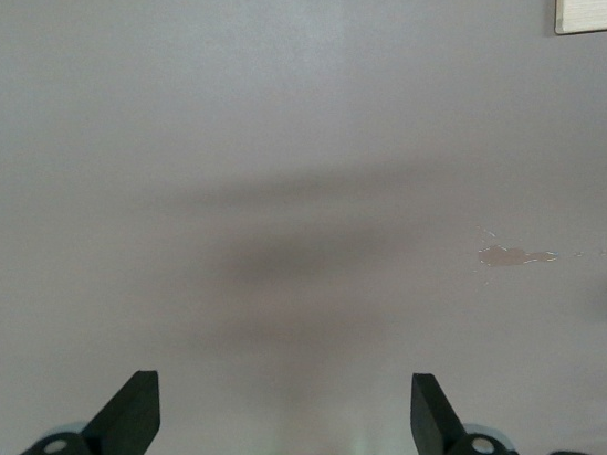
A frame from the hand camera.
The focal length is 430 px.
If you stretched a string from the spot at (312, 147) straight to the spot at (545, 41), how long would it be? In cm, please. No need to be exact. 31 centimeters
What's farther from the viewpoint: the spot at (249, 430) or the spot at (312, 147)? The spot at (249, 430)
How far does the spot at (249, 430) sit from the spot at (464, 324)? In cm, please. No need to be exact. 36 centimeters
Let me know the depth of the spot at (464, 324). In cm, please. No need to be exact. 61 centimeters
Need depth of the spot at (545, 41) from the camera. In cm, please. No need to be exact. 50 centimeters
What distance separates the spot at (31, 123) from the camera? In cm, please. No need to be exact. 52 centimeters
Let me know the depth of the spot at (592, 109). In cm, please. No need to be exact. 52 centimeters
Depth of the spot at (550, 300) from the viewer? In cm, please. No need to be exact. 60 centimeters
